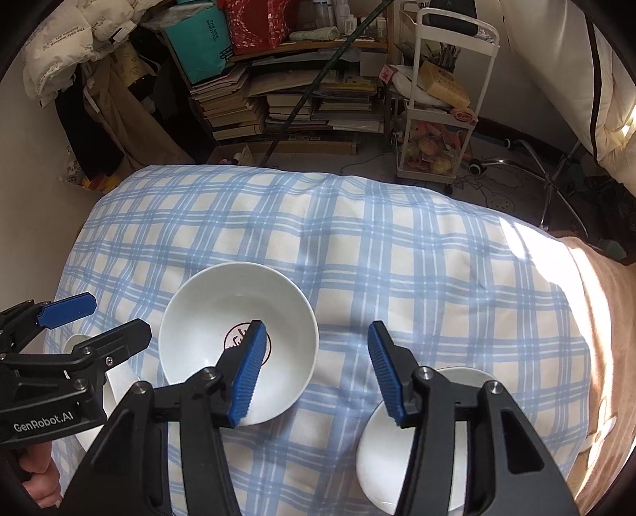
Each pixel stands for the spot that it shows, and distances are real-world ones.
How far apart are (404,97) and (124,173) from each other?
1.04 m

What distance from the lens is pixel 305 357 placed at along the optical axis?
16.0cm

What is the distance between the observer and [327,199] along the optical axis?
249 millimetres

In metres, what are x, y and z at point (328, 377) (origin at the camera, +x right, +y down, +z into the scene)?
(0.008, 0.085, 0.170)

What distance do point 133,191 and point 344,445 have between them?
45.0 centimetres

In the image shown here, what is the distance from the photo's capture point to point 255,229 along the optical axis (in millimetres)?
234

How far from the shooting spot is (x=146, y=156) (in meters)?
0.76

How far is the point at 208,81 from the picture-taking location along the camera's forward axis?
583mm

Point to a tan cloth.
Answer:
(596, 318)

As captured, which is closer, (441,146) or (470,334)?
(470,334)

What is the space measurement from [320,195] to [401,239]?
0.10 metres

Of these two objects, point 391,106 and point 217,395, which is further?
point 391,106

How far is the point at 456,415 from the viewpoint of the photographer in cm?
6.1

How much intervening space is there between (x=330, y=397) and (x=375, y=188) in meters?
0.23

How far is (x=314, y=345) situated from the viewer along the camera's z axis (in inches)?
6.00

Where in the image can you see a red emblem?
[239,337]

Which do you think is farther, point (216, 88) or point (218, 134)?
point (218, 134)

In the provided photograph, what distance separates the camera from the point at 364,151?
0.83 meters

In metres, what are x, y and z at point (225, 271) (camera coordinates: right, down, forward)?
(-0.069, 0.006, 0.177)
